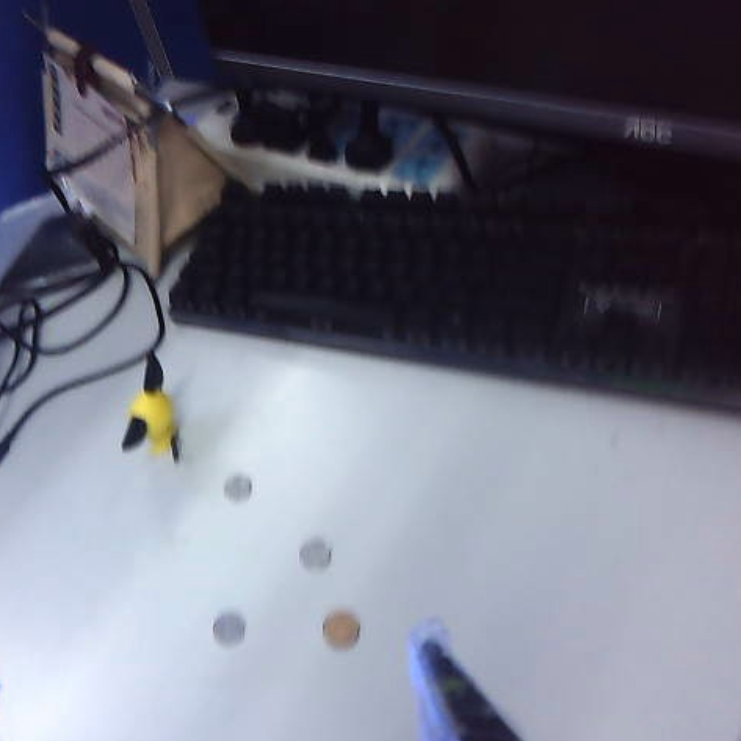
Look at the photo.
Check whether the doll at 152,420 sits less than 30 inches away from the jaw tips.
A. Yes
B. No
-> A
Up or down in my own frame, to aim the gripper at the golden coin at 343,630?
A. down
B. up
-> A
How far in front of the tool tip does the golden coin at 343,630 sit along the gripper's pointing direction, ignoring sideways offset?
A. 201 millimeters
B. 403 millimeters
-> A
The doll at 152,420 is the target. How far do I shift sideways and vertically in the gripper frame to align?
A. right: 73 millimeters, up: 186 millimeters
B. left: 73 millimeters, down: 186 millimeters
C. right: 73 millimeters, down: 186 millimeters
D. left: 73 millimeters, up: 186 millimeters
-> B
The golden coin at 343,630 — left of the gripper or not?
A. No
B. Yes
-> A
